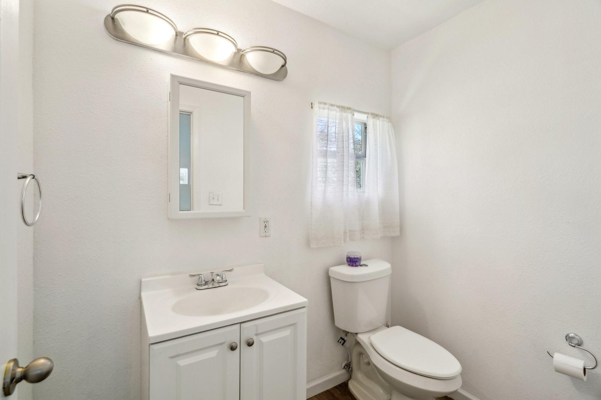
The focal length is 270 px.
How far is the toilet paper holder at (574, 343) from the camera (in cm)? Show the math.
Endpoints: (547, 351), (596, 367)
Physical size ≈ 23.9 cm
Size in the image = √((596 - 547)² + (367 - 351)²) = 52 px
Distance = focal length × physical size / size in the image = 270 × 23.9 / 52 = 124.1 cm
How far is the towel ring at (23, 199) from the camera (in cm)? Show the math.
Endpoints: (28, 174), (32, 226)
Physical size ≈ 16.1 cm
Size in the image = √((32 - 28)² + (226 - 174)²) = 52 px
Distance = focal length × physical size / size in the image = 270 × 16.1 / 52 = 83.6 cm
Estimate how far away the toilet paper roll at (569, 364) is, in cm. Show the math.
Endpoints: (552, 361), (585, 371)
Physical size ≈ 15.9 cm
Size in the image = √((585 - 552)² + (371 - 361)²) = 34 px
Distance = focal length × physical size / size in the image = 270 × 15.9 / 34 = 126.3 cm
